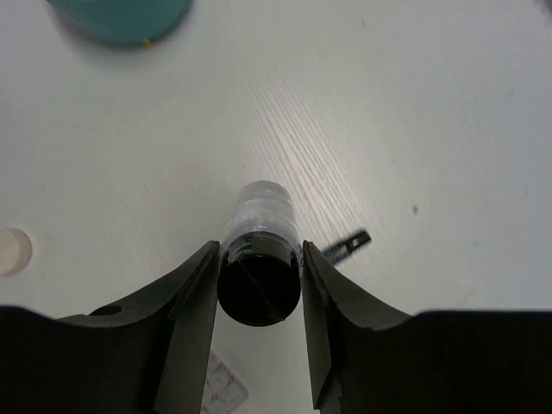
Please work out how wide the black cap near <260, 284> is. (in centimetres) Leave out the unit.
2.9
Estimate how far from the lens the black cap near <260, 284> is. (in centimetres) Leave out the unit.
12.1
